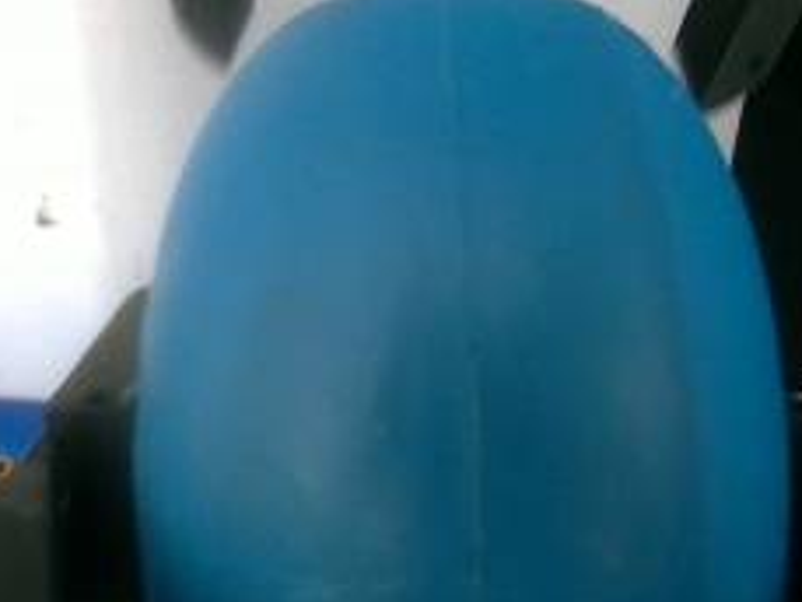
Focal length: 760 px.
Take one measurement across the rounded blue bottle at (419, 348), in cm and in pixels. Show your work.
Physical size ≈ 5.9 cm
Opposite edges: (141, 348), (775, 348)
Size in the image = 775 − 141 = 634 px
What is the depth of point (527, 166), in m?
0.068
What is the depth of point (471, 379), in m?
0.063
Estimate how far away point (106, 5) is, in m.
0.262
